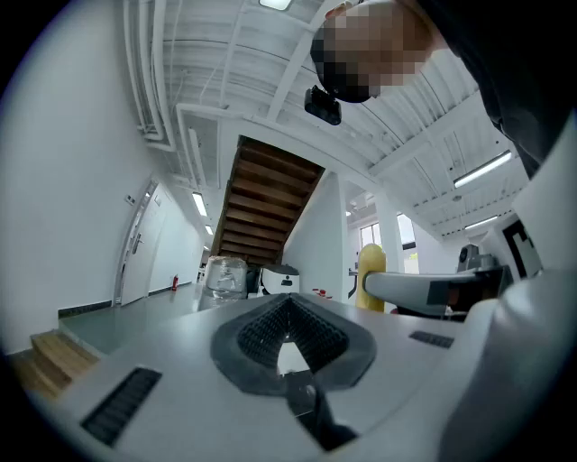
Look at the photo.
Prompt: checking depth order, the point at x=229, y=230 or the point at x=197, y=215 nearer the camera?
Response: The point at x=229, y=230.

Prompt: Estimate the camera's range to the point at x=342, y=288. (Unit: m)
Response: ~1.28 m.

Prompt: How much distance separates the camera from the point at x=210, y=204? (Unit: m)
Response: ~3.38 m.

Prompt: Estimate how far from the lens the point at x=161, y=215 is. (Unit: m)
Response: ~2.08 m.

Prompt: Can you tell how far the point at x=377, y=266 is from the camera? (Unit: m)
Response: ~0.14 m.

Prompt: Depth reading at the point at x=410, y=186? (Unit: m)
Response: ~2.05 m.

